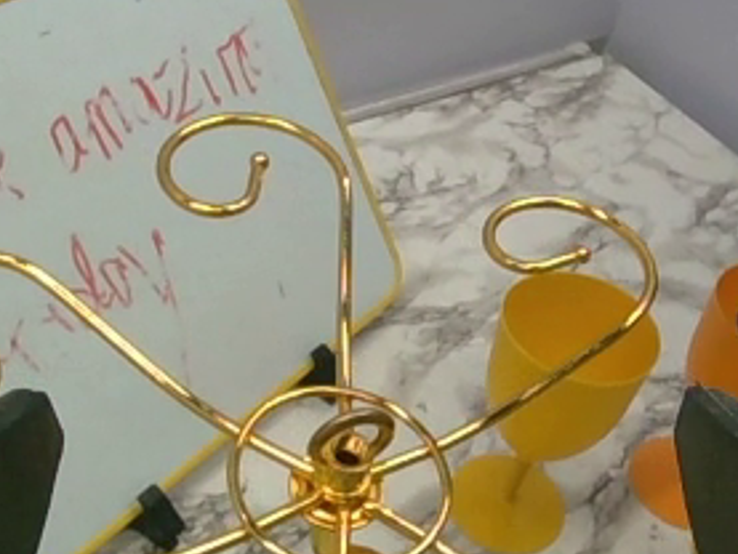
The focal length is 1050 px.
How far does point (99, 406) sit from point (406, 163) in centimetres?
40.1

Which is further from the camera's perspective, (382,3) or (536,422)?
(382,3)

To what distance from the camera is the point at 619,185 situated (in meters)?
0.92

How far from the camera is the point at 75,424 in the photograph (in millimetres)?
559

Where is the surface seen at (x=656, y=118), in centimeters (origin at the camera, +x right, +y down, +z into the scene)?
(28.0, -15.4, 100.3)

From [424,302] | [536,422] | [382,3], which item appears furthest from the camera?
[382,3]

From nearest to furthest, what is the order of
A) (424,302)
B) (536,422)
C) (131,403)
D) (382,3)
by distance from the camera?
(536,422) → (131,403) → (424,302) → (382,3)

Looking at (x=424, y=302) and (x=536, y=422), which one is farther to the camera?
(x=424, y=302)

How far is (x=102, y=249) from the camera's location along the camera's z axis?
574mm

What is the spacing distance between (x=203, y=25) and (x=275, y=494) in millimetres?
283

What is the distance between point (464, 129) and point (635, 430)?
0.34 meters

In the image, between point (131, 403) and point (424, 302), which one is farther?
point (424, 302)

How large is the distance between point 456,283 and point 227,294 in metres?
0.22

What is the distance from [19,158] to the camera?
1.777 ft

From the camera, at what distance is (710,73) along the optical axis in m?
1.02

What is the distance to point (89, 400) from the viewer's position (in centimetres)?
56.5

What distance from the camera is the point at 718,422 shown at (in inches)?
5.13

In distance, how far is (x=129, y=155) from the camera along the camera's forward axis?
0.59 m

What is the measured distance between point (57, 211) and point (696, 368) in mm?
370

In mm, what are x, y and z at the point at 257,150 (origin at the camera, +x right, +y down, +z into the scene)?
(-68, -78, 649)

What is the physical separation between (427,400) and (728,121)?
0.51 metres

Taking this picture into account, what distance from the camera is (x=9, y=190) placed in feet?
1.76

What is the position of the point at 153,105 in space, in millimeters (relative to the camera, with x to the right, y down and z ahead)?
(-122, -98, 599)
